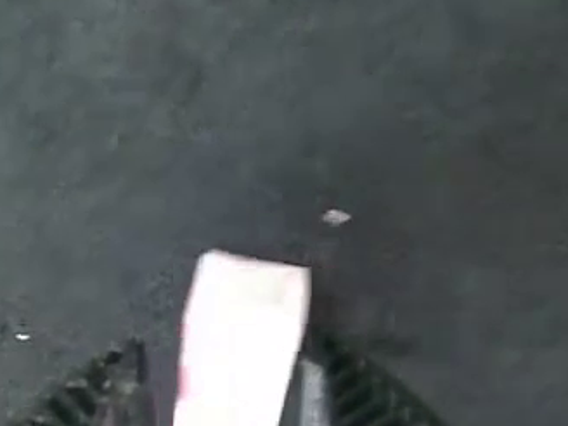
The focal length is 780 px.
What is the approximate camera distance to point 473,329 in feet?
0.411

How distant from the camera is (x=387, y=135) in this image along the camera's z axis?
0.110 meters

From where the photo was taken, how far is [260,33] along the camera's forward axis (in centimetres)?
10.4

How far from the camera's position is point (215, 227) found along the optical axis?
12.1 cm

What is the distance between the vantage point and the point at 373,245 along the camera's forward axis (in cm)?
11.9

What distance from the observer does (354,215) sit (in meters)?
0.117

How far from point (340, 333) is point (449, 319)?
0.057 ft

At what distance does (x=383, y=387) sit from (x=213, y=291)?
0.031 meters

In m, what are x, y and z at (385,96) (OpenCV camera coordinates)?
(0.013, -0.015, 0.107)

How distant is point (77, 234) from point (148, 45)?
0.034m

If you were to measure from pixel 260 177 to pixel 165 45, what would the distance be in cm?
2.3

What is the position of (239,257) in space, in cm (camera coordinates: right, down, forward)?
(-0.7, 0.7, 12.4)

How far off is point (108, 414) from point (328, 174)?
0.048 meters

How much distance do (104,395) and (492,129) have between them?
2.65 inches

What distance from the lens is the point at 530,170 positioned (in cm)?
11.1

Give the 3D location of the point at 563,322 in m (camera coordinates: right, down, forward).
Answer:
(0.042, 0.017, 0.123)

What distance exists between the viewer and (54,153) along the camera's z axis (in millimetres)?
116

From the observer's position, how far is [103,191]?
4.67 inches
